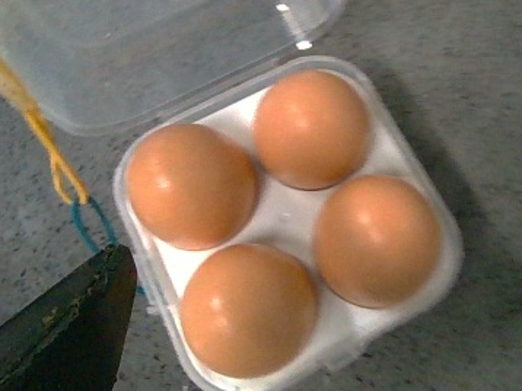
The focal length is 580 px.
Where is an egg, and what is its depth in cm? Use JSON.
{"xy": [193, 184], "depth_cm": 18.0}
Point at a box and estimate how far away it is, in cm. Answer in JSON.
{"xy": [168, 40], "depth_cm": 20.7}
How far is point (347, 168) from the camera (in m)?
0.193
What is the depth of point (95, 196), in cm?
23.2
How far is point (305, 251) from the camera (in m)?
0.195
